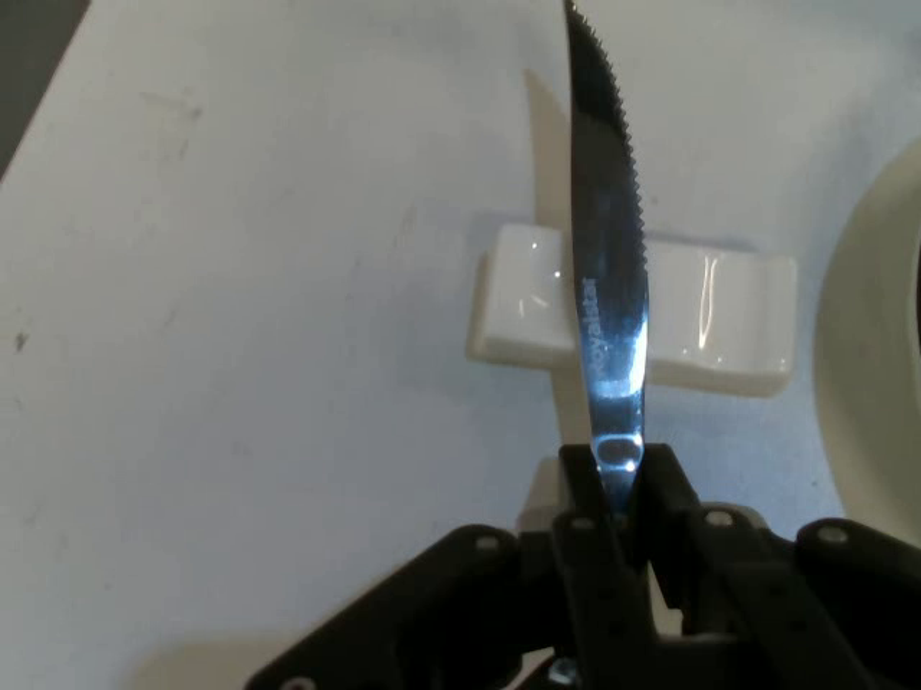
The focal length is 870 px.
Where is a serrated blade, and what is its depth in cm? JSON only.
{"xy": [605, 275], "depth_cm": 18.0}
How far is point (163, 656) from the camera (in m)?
0.206
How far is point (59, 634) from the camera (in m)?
0.208
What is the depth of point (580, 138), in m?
0.181
